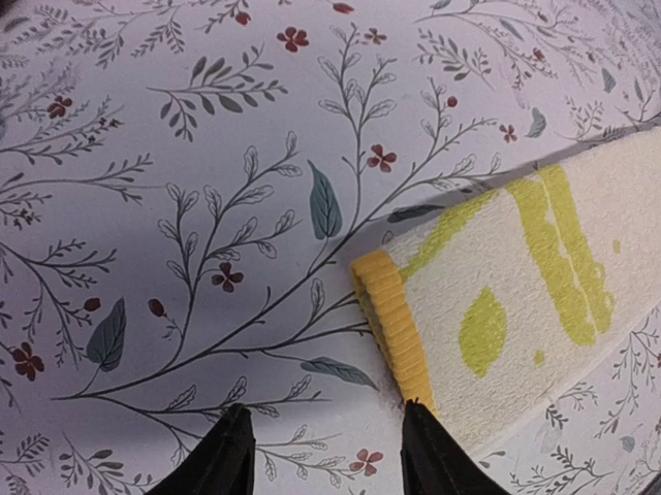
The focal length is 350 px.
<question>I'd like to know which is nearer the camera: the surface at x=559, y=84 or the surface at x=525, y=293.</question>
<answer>The surface at x=525, y=293</answer>
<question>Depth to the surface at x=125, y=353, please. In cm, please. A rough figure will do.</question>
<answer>Roughly 13 centimeters</answer>
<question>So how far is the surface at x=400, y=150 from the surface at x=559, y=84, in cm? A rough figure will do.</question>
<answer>Roughly 15 centimeters</answer>
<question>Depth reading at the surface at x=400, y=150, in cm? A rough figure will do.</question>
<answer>Roughly 16 centimeters</answer>
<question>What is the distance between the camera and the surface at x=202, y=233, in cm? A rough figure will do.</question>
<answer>Roughly 14 centimeters</answer>
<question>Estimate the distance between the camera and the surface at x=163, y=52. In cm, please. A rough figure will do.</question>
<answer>Roughly 15 centimeters</answer>
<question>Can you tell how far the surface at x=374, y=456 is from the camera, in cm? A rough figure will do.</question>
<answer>Roughly 14 centimeters</answer>
